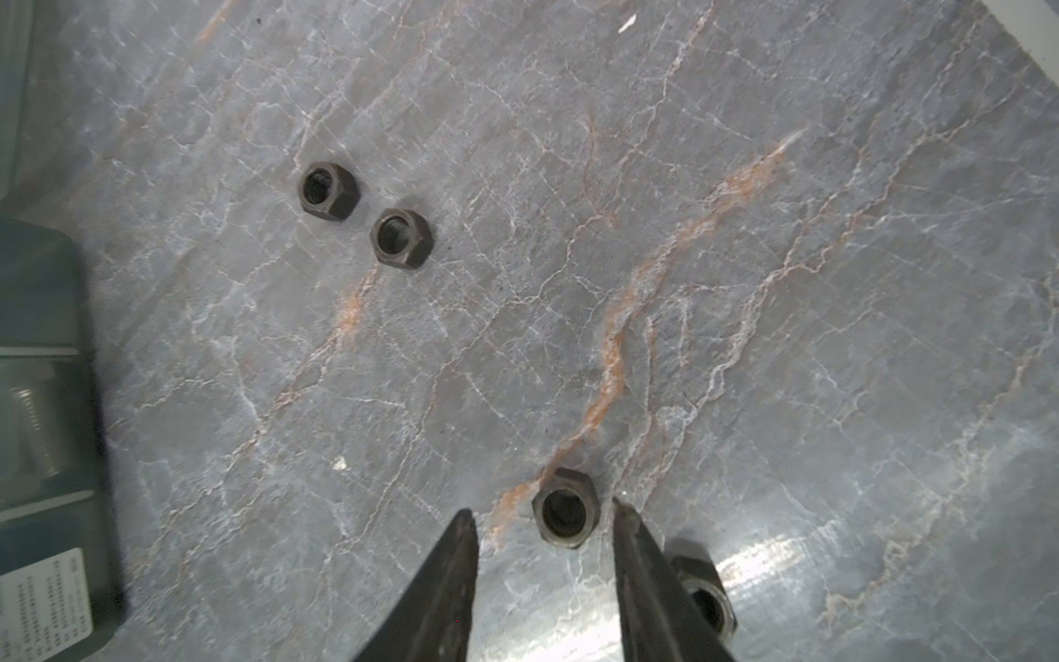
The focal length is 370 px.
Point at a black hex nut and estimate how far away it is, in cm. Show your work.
Pixel: (402, 240)
Endpoints: (370, 238), (432, 238)
Size in the image = 432 - 370 = 62 px
Physical size: about 2.4 cm
Depth = focal length * physical size / size in the image = 370 * 2.4 / 62 = 14.3 cm
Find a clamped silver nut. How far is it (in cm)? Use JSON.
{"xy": [696, 573], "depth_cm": 11.6}
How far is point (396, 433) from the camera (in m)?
0.15
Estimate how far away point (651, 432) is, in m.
0.13
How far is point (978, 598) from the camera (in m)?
0.11
